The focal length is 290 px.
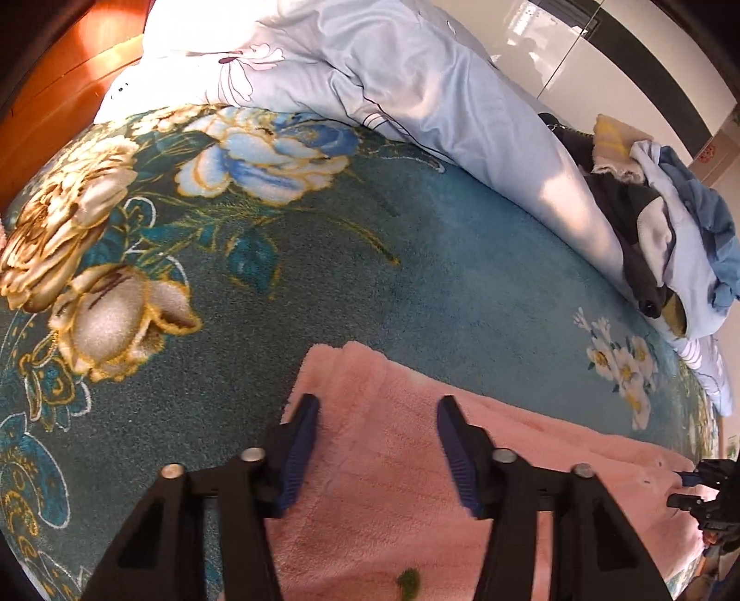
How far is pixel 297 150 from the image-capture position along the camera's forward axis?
22.5cm

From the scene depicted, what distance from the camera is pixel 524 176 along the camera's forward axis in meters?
0.235

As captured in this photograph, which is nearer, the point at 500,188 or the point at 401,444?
the point at 401,444

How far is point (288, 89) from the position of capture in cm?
21.2

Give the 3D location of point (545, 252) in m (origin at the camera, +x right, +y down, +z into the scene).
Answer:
(0.188, -0.080, 0.264)

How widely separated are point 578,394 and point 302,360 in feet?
0.741

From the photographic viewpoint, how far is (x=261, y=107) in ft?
0.766

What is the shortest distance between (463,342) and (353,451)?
0.334 feet

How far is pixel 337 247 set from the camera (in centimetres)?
18.6

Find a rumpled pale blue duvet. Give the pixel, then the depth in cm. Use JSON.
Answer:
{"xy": [416, 93], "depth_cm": 20.0}

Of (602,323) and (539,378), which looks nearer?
(539,378)

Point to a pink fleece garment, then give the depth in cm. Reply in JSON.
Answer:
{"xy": [389, 458], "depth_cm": 12.3}

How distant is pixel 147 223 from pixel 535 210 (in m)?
0.372

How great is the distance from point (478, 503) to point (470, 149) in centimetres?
28.6

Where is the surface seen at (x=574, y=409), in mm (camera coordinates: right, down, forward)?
(167, 70, 187)

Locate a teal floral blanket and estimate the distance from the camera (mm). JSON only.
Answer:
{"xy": [324, 259], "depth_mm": 178}

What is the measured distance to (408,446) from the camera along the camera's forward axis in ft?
0.421

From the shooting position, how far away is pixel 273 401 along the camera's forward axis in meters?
0.133

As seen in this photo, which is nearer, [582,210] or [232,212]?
[232,212]

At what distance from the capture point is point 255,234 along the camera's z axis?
17.4 cm
